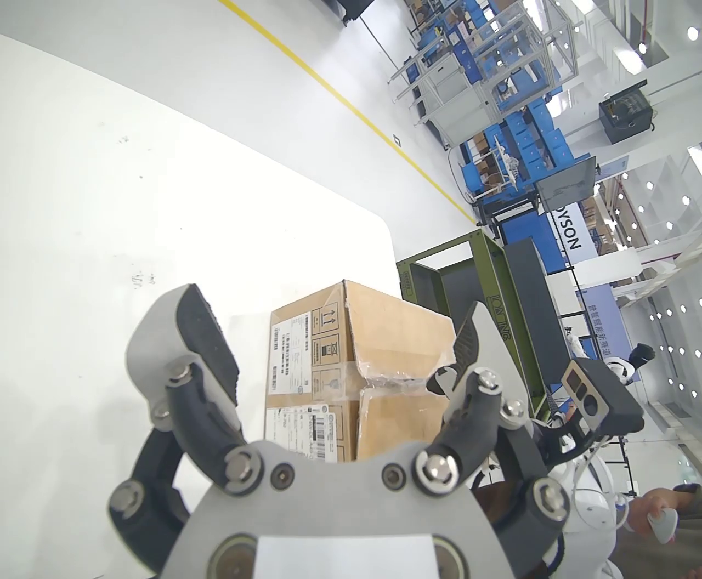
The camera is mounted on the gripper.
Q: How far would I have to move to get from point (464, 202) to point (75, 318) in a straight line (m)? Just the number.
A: 4.93
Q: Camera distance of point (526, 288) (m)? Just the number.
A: 1.25
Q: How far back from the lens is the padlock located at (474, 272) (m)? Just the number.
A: Not in frame.
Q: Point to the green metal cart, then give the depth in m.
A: (466, 274), 1.31 meters
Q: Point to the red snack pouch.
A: Not in frame.
